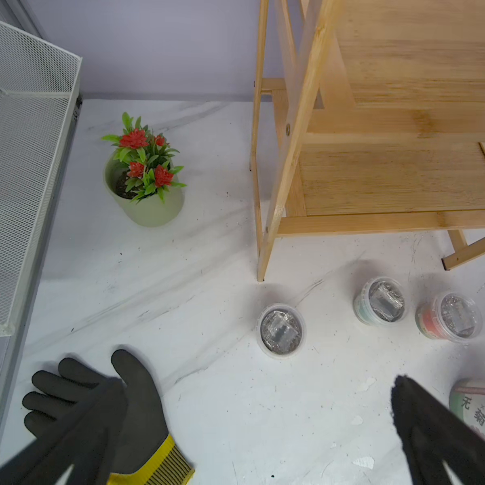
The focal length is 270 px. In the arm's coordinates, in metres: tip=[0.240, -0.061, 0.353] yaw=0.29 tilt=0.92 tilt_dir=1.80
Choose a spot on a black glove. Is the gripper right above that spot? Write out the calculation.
Black glove: at (148, 457)
Going straight down, the gripper lands at: (243, 383)
Gap right in the image: about -0.120 m
Gap up in the image: about -0.079 m
Image right, in the arm's axes = (cos(yaw), sin(yaw)) = (cos(0.29), sin(0.29)) = (0.958, 0.286)
Image up, in the arm's axes = (-sin(yaw), cos(yaw)) = (-0.286, 0.958)
Move = gap right * image right + gap up * image up = -0.120 * (0.958, 0.286) + (-0.079) * (-0.286, 0.958) = (-0.092, -0.110) m
New position = tip + move = (0.240, -0.061) + (-0.092, -0.110) = (0.148, -0.171) m
Length of the move = sqrt((-0.092)^2 + (-0.110)^2) = 0.143 m
Lined up (within 0.02 m)? 0.143 >= 0.02, so no
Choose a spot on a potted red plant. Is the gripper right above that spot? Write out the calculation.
Potted red plant: at (140, 172)
Going straight down, the gripper lands at: (243, 383)
Gap right in the image: about -0.153 m
Gap up in the image: about 0.249 m
Image right, in the arm's axes = (cos(yaw), sin(yaw)) = (cos(0.29), sin(0.29)) = (0.958, 0.286)
Image up, in the arm's axes = (-sin(yaw), cos(yaw)) = (-0.286, 0.958)
Move = gap right * image right + gap up * image up = -0.153 * (0.958, 0.286) + 0.249 * (-0.286, 0.958) = (-0.218, 0.195) m
New position = tip + move = (0.240, -0.061) + (-0.218, 0.195) = (0.022, 0.134) m
Length of the move = sqrt((-0.218)^2 + 0.195^2) = 0.292 m
Lined up (within 0.02 m)? 0.292 >= 0.02, so no
